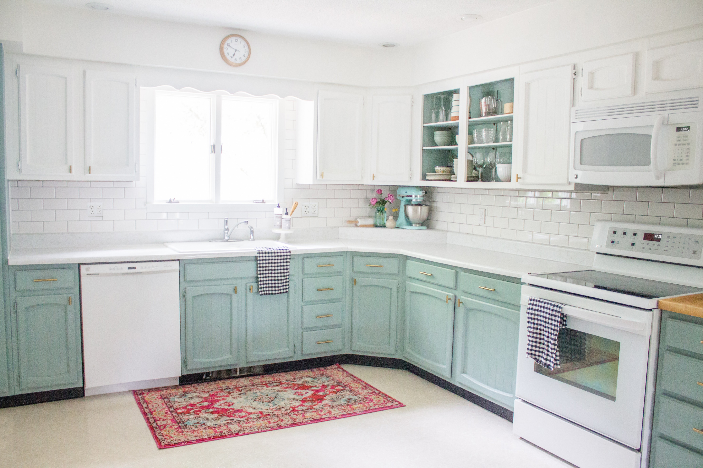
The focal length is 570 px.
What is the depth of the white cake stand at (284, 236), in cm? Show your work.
Edge pixels: (271, 229), (293, 231)
Actual size ≈ 17.1 cm
Size in pixels = √((293 − 271)² + (231 − 229)²) = 22 px
Depth = focal length × actual size / size in pixels = 570 × 17.1 / 22 = 443.0 cm
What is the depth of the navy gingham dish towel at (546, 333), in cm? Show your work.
Edge pixels: (548, 300), (538, 363)
Actual size ≈ 32.1 cm
Size in pixels = √((548 − 538)² + (363 − 300)²) = 64 px
Depth = focal length × actual size / size in pixels = 570 × 32.1 / 64 = 285.9 cm
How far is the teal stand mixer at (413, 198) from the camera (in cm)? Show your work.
Edge pixels: (411, 186), (411, 229)
Actual size ≈ 35.3 cm
Size in pixels = 229 − 186 = 43 px
Depth = focal length × actual size / size in pixels = 570 × 35.3 / 43 = 467.9 cm
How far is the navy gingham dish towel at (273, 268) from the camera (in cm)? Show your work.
Edge pixels: (273, 247), (273, 294)
Actual size ≈ 32.7 cm
Size in pixels = 294 − 247 = 47 px
Depth = focal length × actual size / size in pixels = 570 × 32.7 / 47 = 396.6 cm
